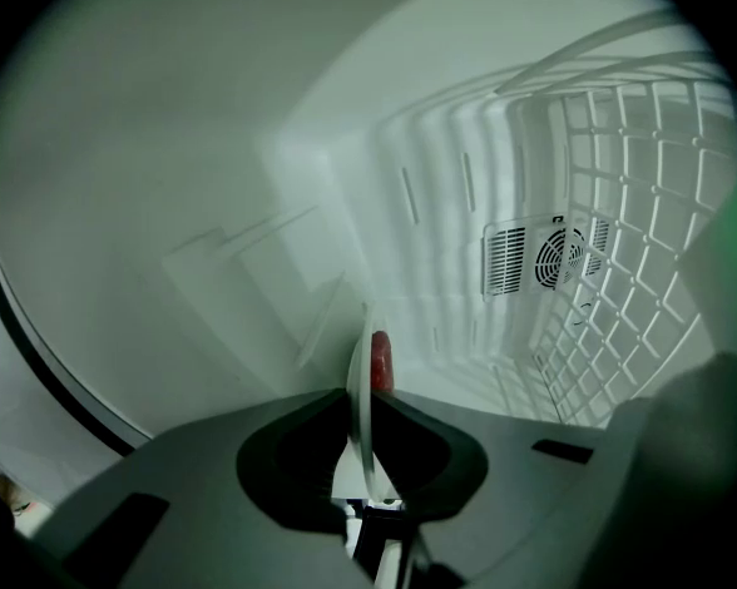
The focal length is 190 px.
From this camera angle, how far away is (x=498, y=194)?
15.0 cm

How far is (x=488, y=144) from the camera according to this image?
123mm

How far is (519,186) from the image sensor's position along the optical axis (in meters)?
0.141

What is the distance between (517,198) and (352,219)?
0.545 ft

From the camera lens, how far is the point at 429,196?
15.8cm

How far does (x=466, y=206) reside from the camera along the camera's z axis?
161 mm

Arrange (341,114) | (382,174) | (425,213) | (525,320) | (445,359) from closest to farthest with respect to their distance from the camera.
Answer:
(341,114) < (382,174) < (425,213) < (525,320) < (445,359)

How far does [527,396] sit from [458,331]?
0.147 m

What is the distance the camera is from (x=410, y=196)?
159 mm

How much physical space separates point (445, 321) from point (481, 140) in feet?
0.703

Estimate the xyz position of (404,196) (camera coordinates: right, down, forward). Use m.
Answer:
(0.033, -0.089, 0.160)

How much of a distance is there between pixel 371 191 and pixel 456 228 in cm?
9.2

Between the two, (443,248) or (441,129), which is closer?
(441,129)

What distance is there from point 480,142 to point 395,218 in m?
0.105

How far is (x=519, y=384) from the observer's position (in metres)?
0.231

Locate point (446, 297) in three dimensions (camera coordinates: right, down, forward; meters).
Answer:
(0.098, 0.004, 0.230)

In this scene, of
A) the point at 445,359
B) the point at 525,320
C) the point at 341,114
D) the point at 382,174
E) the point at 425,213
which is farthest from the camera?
the point at 445,359

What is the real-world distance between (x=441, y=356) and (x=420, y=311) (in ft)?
0.369

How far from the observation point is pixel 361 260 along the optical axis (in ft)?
0.654

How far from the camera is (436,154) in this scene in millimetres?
135

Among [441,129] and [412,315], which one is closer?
[441,129]

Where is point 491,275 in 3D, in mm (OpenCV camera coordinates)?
(147, -23, 204)

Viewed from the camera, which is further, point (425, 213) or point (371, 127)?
point (425, 213)
